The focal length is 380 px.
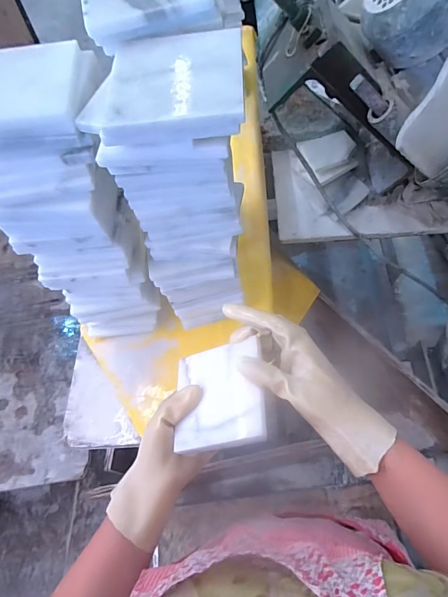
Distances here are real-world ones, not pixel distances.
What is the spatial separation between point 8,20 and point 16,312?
839mm

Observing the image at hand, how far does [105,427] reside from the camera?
0.553 meters

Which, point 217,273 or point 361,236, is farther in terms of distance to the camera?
point 361,236

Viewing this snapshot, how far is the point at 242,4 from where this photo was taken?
716mm

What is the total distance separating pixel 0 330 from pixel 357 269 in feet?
4.302

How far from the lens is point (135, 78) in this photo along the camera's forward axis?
295mm

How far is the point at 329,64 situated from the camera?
1.701ft

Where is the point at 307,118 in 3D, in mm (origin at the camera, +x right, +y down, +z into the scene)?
(176, -375, 794)

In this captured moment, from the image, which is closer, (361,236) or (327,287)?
(361,236)

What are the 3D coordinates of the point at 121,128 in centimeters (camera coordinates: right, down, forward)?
(-7.0, -11.7, 27.4)

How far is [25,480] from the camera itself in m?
1.060

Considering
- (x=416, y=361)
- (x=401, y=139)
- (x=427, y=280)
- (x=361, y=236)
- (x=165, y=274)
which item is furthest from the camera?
(x=427, y=280)

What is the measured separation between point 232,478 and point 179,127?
3.859ft

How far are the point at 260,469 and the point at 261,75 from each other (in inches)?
44.31

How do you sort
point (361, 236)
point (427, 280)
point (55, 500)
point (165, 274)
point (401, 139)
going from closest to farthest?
point (165, 274), point (401, 139), point (361, 236), point (55, 500), point (427, 280)

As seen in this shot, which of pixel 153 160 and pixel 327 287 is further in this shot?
pixel 327 287

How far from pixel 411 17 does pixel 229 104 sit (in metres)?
0.371

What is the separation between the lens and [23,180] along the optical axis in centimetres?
34.8

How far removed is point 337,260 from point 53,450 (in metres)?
1.199

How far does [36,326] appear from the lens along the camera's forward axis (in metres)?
1.294

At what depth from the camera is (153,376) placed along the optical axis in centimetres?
57.9

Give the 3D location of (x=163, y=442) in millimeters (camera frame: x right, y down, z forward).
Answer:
(-59, 146, 384)

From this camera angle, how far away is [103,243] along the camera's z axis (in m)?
0.407
